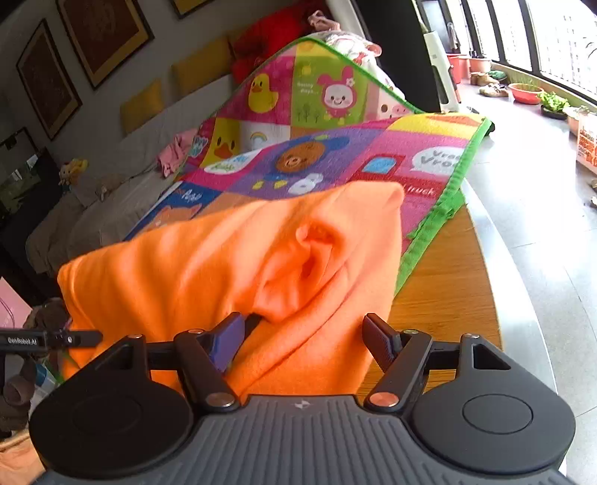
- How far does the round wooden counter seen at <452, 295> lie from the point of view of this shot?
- 17.0 centimeters.
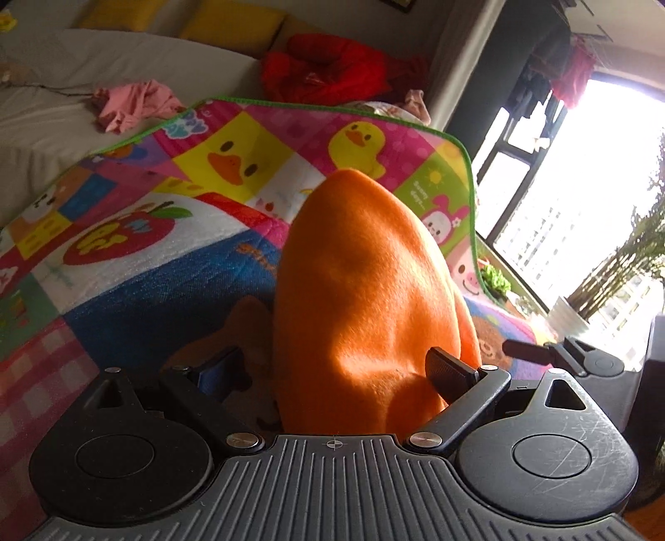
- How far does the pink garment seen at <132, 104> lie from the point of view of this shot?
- 61.7 centimeters.
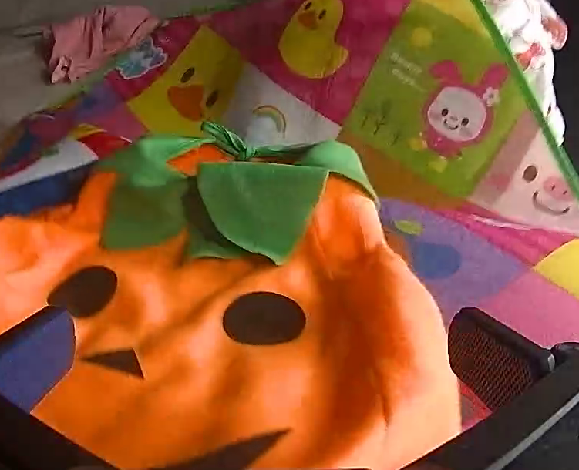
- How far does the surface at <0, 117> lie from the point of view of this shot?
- 98.8 centimeters.
